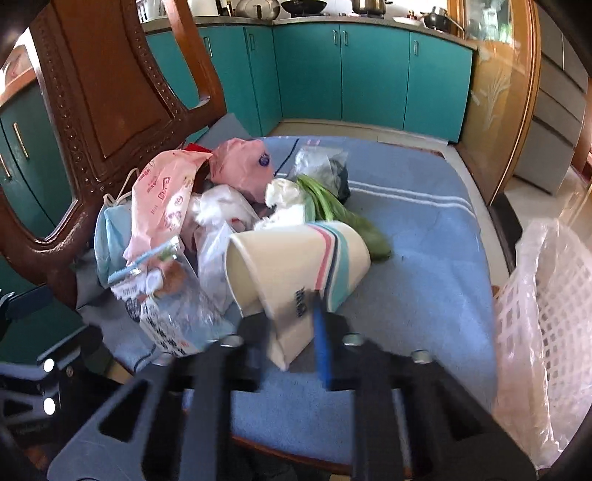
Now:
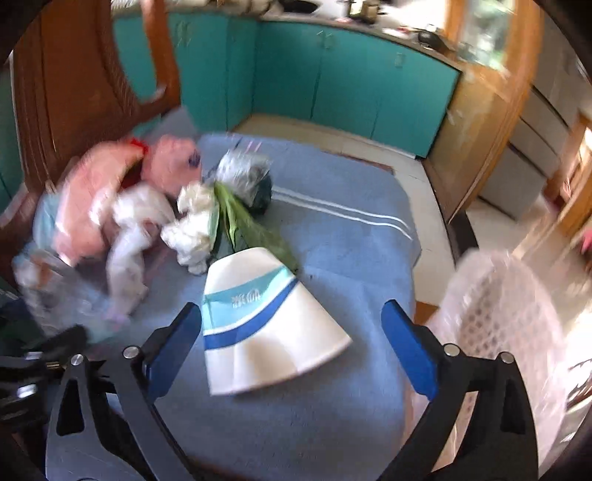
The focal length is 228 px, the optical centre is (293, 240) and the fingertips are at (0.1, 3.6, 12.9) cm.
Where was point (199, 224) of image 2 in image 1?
[291, 217]
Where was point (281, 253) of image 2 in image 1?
[375, 238]
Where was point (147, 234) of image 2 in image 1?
[235, 232]
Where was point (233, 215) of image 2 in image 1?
[328, 205]
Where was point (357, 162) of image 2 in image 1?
[410, 150]
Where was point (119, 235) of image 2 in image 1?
[202, 236]
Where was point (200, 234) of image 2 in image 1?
[298, 226]
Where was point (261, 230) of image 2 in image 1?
[355, 218]
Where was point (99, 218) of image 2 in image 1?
[179, 221]
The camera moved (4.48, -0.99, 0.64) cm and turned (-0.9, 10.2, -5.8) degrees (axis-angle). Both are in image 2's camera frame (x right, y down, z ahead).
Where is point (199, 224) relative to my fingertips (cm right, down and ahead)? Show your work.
Same point in image 1: (291, 217)
Lens distortion: too large to triangulate
Estimated depth ≈ 16.8 cm
Right of the camera ≈ -7.4 cm
Down from the camera ≈ -1.3 cm
Offset = (right, down, depth) - fingertips = (-7.4, -1.3, 16.8) - (0.1, 3.6, 12.9) = (-7.5, -4.9, 3.9) cm
Between the fingers? no
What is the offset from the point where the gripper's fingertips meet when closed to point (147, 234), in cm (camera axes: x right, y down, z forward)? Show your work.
Same point in image 1: (235, 232)
Lens distortion: too large to triangulate
Estimated depth ≈ 15.8 cm
Right of the camera ≈ -11.9 cm
Down from the camera ≈ -0.5 cm
Offset = (right, down, depth) - fingertips = (-11.9, -0.5, 15.8) - (0.1, 3.6, 12.9) = (-12.0, -4.1, 2.9) cm
Between the fingers? no
